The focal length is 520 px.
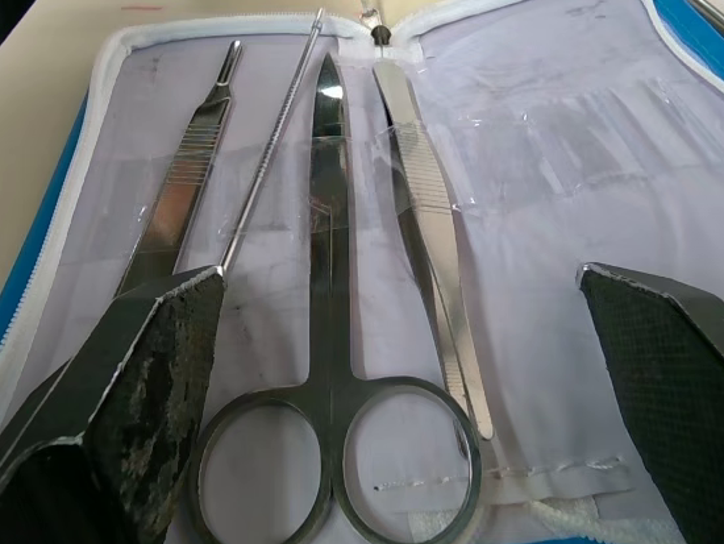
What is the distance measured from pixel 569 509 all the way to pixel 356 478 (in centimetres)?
3.2

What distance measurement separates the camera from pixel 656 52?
133mm

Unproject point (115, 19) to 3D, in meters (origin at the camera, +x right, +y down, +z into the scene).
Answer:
(-0.090, -0.092, 0.181)

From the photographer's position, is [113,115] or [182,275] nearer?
[182,275]

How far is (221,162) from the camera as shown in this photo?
0.124 metres

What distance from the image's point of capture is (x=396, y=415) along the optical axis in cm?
8.7

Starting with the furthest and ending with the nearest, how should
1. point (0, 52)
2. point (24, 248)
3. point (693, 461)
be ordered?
point (0, 52) → point (24, 248) → point (693, 461)

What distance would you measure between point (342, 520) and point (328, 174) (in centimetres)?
7.2

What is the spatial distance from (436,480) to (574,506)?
0.81 inches

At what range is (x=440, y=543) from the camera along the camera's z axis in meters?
0.075

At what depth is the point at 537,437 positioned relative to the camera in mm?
84

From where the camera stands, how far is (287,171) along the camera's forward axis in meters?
0.120

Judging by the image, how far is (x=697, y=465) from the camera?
0.228 ft

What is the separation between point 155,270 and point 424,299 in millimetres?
54

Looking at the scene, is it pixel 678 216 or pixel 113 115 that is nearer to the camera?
pixel 678 216

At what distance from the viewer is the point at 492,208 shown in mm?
110

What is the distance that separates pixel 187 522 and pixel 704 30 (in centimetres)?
16.7

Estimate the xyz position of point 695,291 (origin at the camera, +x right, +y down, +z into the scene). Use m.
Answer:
(0.049, 0.003, 0.076)

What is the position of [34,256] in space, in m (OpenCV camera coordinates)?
(-0.072, -0.003, 0.110)

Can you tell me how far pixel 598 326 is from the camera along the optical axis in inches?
3.48

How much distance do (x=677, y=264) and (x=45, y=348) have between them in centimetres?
11.7

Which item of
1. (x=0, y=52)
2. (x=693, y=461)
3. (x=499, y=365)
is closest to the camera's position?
(x=693, y=461)

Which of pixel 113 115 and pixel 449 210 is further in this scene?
pixel 113 115
